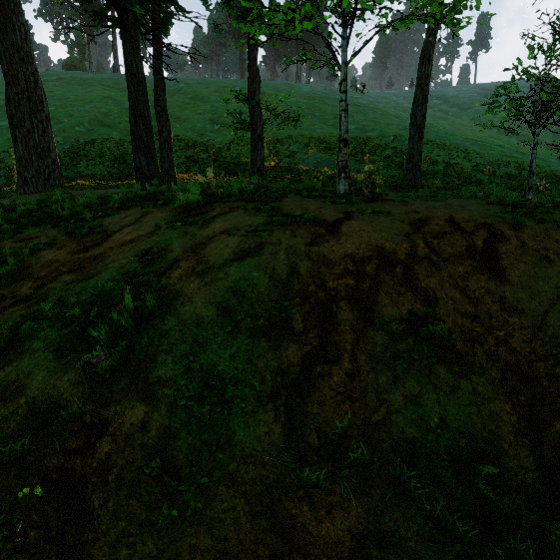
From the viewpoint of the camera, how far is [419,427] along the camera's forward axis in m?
3.20

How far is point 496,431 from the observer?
126 inches

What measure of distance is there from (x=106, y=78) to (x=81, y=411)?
80651 millimetres

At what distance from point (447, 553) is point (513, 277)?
3.09 meters

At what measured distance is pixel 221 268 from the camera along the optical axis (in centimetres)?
406

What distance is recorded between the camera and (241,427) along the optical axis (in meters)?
3.05

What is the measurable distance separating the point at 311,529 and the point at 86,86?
70872mm

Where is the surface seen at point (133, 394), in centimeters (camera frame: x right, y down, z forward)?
(-137, 107, 310)

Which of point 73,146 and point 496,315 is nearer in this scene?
point 496,315

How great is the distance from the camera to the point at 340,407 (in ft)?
10.5

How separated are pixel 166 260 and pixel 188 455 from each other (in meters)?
2.54

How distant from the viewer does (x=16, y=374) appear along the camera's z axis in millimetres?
3402

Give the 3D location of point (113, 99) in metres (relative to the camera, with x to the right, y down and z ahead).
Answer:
(-23.39, -25.49, 44.53)

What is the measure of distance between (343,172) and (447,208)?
3255 mm

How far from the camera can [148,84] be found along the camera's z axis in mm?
61523

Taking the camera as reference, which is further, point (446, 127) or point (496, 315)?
point (446, 127)

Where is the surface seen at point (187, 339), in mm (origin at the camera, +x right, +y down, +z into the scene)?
(-965, 619, 3399)

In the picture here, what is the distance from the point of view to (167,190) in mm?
10347

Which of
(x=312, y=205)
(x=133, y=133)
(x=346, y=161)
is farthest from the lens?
(x=133, y=133)

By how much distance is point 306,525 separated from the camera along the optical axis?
2.85 metres

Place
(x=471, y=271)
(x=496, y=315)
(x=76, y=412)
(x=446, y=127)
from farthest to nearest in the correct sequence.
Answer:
(x=446, y=127)
(x=471, y=271)
(x=496, y=315)
(x=76, y=412)

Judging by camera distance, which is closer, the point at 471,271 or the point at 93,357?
the point at 93,357

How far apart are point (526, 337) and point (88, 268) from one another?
601cm
